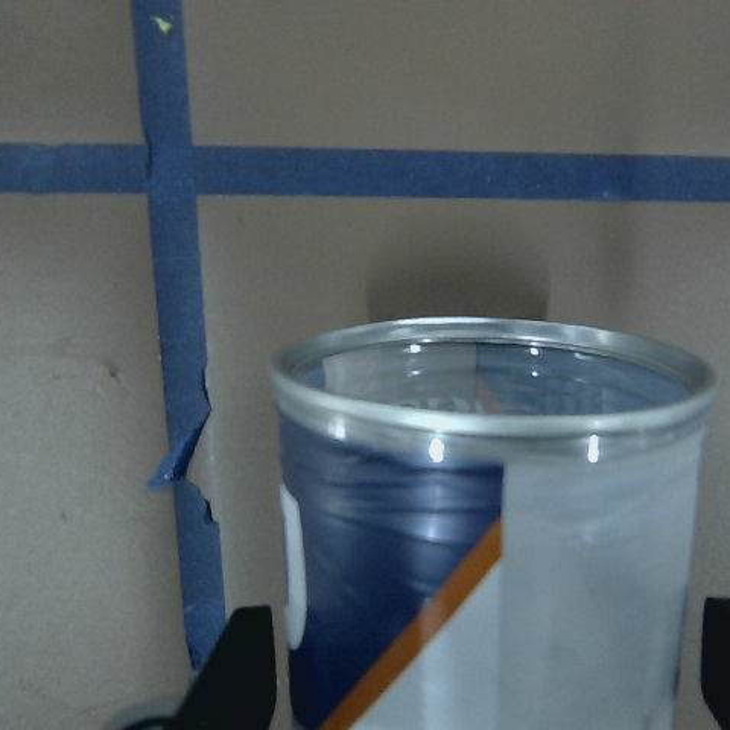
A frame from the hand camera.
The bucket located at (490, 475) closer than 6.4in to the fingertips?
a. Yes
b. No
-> a
